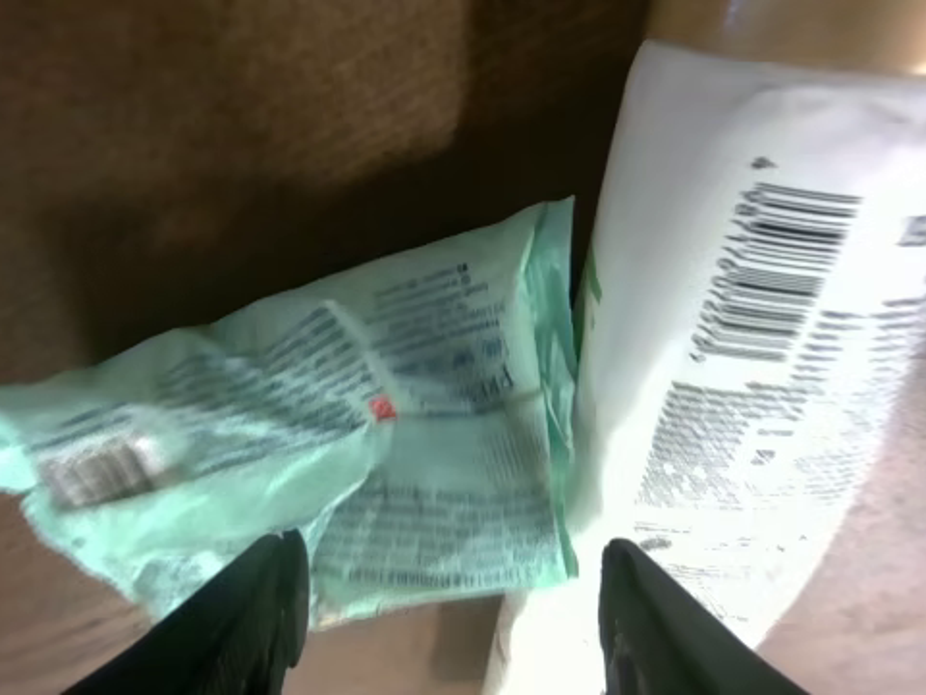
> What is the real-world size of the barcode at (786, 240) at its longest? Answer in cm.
2.4cm
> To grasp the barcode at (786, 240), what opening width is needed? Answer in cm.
1.3cm
